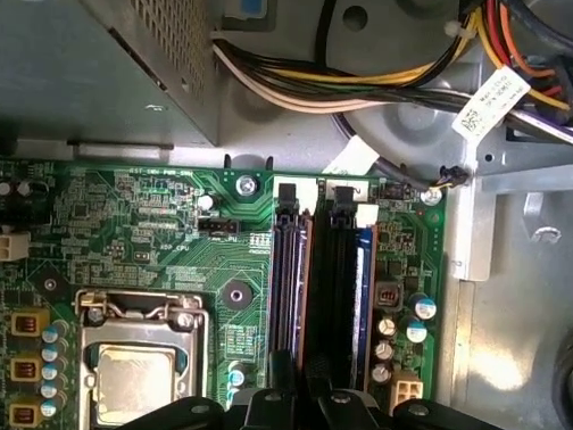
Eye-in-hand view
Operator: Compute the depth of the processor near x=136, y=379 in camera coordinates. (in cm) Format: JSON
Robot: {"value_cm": 17.1}
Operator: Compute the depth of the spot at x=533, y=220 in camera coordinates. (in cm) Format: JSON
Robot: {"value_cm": 17.2}
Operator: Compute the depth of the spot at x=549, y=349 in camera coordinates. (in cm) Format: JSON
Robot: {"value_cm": 20.0}
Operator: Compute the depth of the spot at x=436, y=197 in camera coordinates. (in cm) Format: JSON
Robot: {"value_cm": 17.9}
